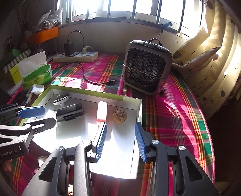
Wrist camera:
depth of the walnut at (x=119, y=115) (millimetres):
169
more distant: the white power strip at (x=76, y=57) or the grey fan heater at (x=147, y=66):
white power strip
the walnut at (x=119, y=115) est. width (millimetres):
28
